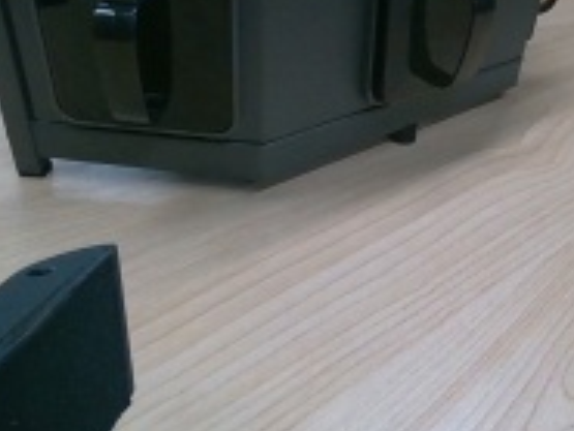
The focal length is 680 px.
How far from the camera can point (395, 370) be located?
0.273 metres

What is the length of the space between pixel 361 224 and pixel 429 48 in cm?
10.8

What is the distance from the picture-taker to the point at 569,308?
307 mm

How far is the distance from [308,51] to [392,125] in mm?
101

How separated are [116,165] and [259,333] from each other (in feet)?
0.494

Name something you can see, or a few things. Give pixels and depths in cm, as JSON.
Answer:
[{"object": "rack", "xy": [311, 41], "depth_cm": 35.3}]

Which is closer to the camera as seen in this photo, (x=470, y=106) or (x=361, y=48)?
(x=361, y=48)

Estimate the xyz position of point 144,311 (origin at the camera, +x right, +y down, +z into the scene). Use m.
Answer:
(-0.061, 0.042, 0.303)

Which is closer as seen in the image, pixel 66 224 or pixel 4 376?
pixel 4 376

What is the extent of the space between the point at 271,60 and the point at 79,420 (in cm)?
27.9

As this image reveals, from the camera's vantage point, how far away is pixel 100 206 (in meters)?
0.376

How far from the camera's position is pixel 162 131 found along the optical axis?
375mm

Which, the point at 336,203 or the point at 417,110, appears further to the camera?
the point at 417,110

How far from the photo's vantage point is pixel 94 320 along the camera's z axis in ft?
0.286

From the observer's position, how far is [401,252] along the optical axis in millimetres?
344

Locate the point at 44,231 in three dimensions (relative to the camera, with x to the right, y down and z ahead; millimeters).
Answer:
(-120, 8, 355)

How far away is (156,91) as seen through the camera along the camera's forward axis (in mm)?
344

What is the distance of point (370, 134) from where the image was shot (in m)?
0.426
